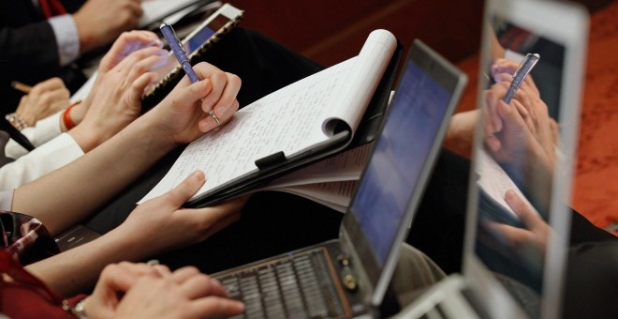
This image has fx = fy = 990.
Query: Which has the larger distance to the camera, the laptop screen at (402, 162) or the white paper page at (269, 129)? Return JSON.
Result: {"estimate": "white paper page"}
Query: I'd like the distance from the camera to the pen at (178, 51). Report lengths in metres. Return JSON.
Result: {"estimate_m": 1.007}
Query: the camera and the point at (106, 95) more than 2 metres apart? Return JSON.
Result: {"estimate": false}
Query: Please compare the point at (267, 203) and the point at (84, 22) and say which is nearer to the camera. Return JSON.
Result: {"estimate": "point at (267, 203)"}
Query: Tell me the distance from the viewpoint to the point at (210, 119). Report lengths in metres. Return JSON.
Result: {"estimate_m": 0.980}
